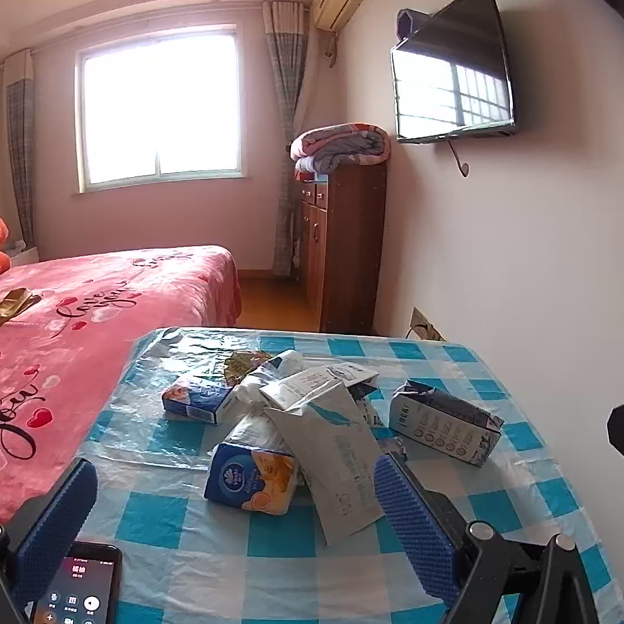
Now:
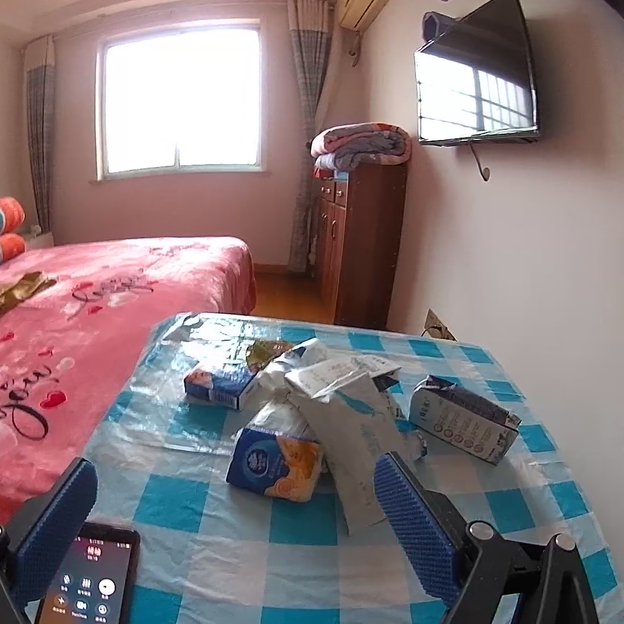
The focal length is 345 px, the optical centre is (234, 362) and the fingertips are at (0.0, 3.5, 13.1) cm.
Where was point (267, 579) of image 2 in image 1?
[246, 592]
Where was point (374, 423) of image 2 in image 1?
[349, 434]
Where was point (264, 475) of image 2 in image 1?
[240, 490]
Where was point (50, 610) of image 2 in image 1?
out of view
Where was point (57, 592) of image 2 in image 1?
[45, 609]
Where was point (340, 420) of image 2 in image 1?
[313, 433]
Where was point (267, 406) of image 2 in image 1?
[244, 420]
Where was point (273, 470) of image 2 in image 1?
[249, 485]
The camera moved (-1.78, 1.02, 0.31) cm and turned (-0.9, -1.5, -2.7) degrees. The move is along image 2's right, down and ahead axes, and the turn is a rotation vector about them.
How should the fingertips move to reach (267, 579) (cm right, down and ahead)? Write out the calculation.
Match in image 1: (246, 592)
Lens distortion: too large to triangulate
Depth by eye: about 21.7 cm
Right of the camera: about 2.5 cm
Down from the camera: about 16.0 cm
From the fingertips = (right, down, depth) - fingertips = (2.5, 16.0, 21.7) - (0.0, 3.5, 13.1) = (2.5, 12.5, 8.6) cm
Would closing now pinch that exact spot? no
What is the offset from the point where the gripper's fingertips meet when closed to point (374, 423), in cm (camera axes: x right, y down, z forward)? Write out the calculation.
Match in image 1: (349, 434)
Lens distortion: too large to triangulate
Depth by eye: about 29.2 cm
Right of the camera: about 12.7 cm
Down from the camera: about 5.6 cm
From the fingertips = (right, down, depth) - fingertips = (12.7, 5.6, 29.2) - (0.0, 3.5, 13.1) = (12.7, 2.1, 16.1) cm
Would closing now pinch that exact spot? no
